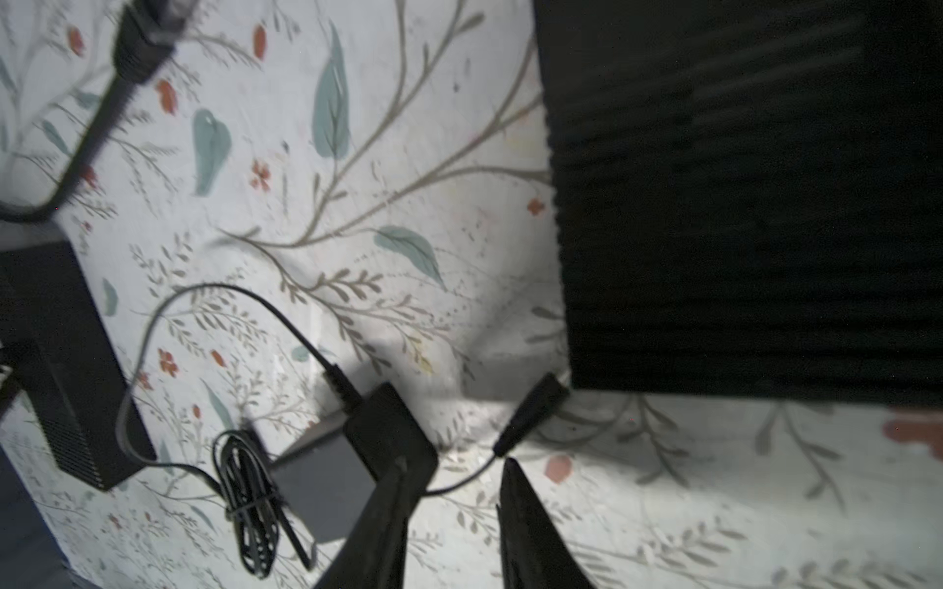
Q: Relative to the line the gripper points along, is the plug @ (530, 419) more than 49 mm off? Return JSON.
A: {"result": false}
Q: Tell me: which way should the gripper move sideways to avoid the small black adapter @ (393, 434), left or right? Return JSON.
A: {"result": "right"}
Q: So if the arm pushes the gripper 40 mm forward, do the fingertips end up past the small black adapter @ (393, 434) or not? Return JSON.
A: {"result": true}
